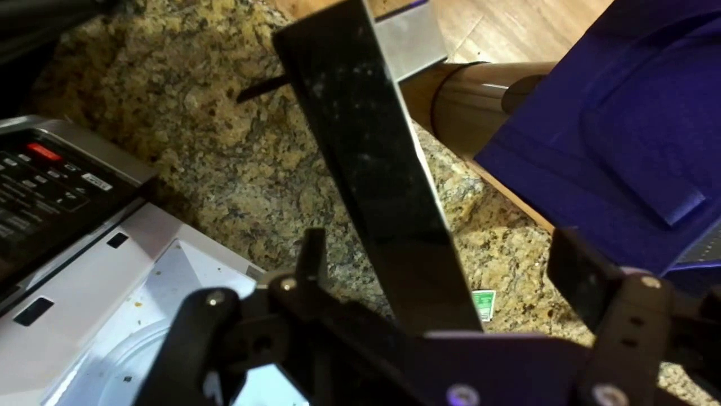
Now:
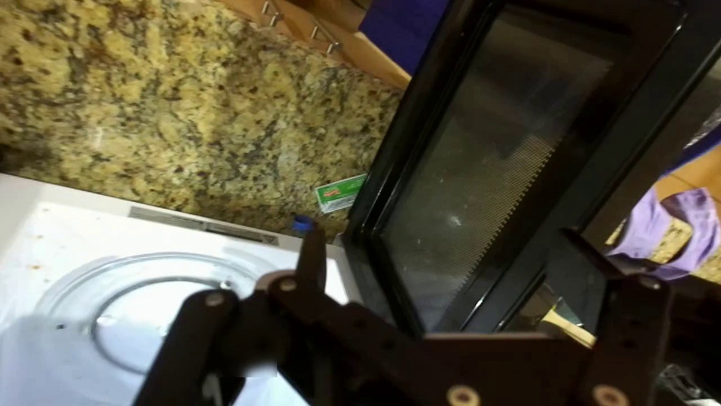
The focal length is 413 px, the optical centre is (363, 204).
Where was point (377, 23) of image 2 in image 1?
[495, 157]
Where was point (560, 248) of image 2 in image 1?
on the gripper
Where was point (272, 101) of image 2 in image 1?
hidden
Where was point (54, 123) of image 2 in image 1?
[213, 171]
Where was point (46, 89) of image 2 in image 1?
[222, 140]
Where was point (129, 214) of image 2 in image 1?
[246, 272]
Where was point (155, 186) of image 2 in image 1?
[271, 253]
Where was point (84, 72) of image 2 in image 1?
[260, 133]
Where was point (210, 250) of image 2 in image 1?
hidden
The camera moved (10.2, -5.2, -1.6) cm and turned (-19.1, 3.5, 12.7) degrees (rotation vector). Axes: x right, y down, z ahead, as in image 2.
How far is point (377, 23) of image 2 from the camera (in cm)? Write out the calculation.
Match in image 1: (495, 157)
Lens distortion: small
Corrected for the turn = (495, 157) rotated by (19.1, -3.5, -12.7) degrees = (450, -20)
Disparity in x = 450 - 377 = 73 px
Pixels from centre = 450 - 363 = 87 px
Depth = (focal length * move right - pixels from centre * move ahead) / disparity = (413 * 10.2 - 87 * (-1.6)) / 73 = (4212.6 - (-139.2)) / 73 = 4351.8 / 73 = 59.6 cm
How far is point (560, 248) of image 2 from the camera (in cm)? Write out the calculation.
Match in image 1: it moves with the camera, so can't triangulate
Depth ≈ 15.3 cm
